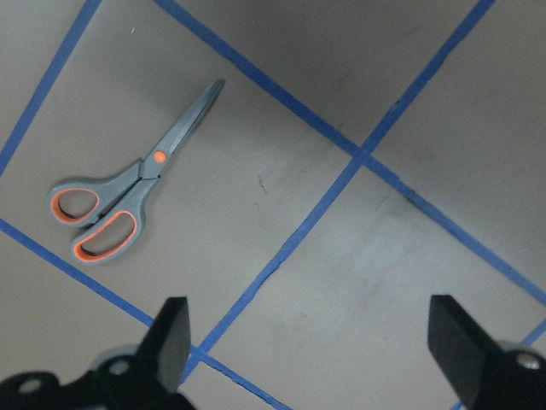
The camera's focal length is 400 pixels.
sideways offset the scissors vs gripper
Left 148 mm.
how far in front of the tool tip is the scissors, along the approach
175 mm.
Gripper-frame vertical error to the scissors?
Up 9 mm.
